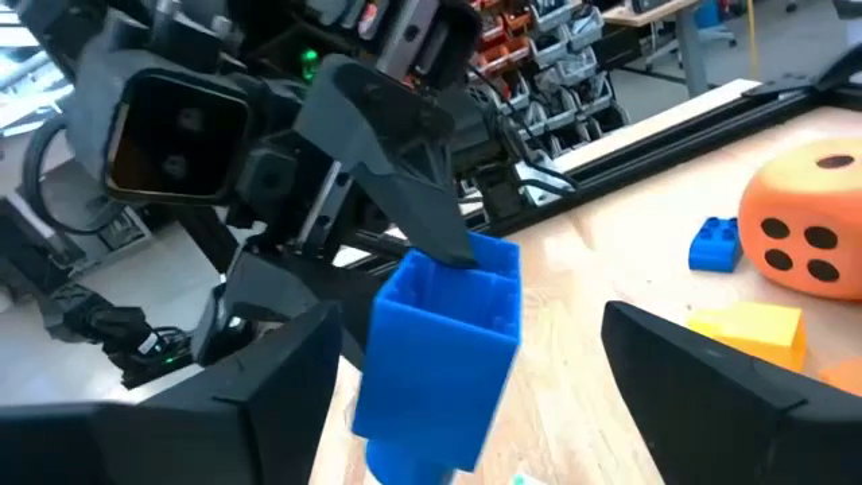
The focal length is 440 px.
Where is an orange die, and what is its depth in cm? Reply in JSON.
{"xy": [800, 209], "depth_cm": 26.0}
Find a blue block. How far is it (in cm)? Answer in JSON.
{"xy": [717, 248], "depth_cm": 34.0}
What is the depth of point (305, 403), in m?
0.083
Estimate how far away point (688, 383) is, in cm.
7.6
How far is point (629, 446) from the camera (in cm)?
25.9
